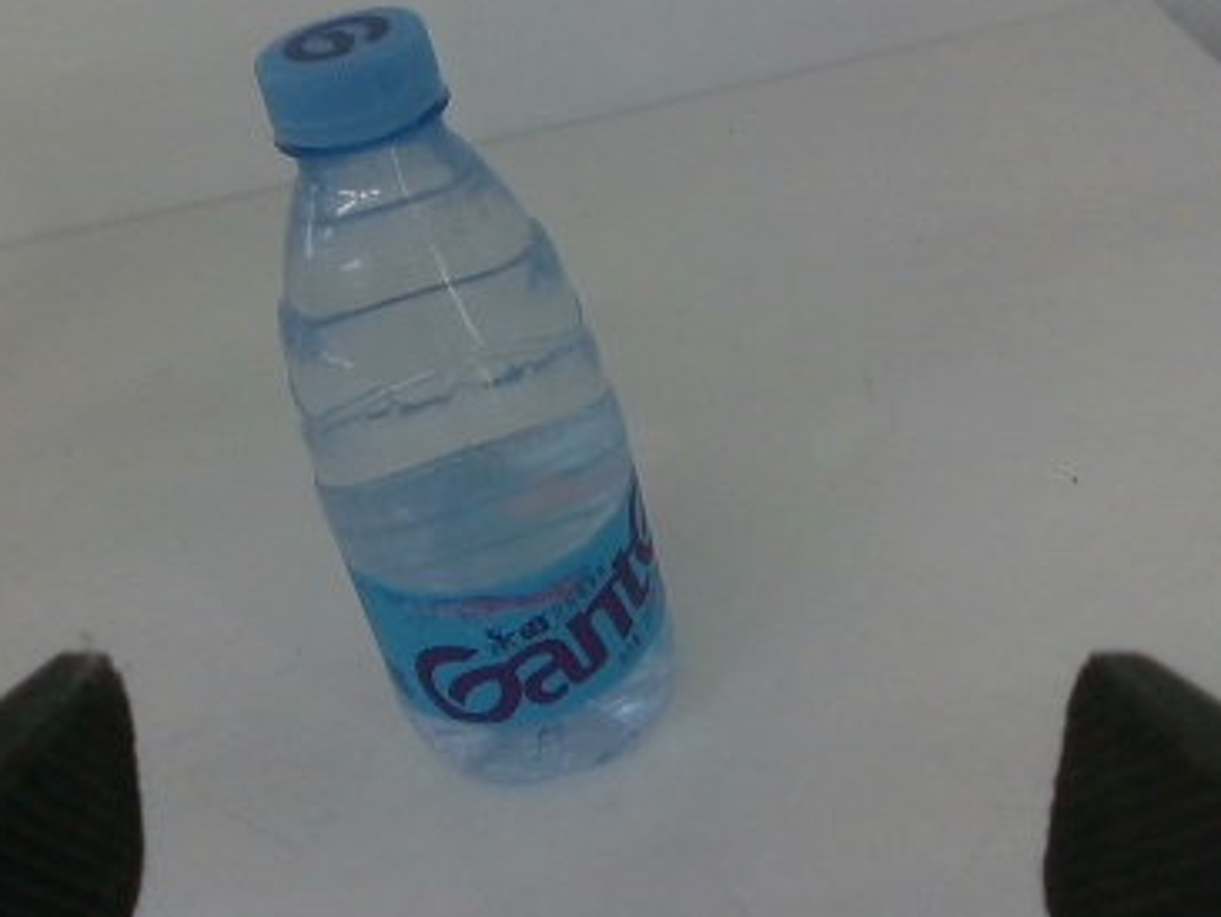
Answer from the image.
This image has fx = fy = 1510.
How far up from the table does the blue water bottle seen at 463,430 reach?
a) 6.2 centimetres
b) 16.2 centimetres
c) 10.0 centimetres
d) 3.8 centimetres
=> b
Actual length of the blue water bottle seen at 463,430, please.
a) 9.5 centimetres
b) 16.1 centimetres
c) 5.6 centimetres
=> b
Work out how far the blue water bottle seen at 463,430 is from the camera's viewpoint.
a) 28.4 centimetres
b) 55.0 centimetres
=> a
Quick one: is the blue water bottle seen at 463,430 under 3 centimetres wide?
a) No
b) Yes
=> a
